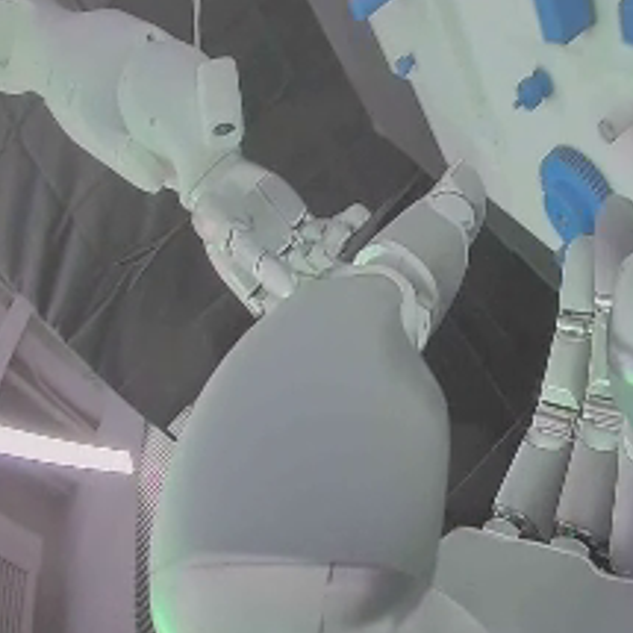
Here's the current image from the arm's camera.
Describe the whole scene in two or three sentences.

Pale robotic hands and a jointed white robot arm fill much of the view, with segmented fingers at the right edge. Blue parts, including a toothed gear, lie on a light-coloured surface at the upper right. The background between them is dark, and a bright strip shows at the left.

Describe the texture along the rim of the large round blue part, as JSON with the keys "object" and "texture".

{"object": "large round blue part", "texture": "ridged with small teeth"}

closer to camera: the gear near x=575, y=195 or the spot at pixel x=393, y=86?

The gear near x=575, y=195, by the look of it.

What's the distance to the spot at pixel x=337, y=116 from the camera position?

Estimated at 1.20 meters.

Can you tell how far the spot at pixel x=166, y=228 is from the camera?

About 1.22 meters from the camera.

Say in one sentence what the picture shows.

The picture shows a close view of pale robotic hands and an arm beside a light surface with blue gear-like parts on it.

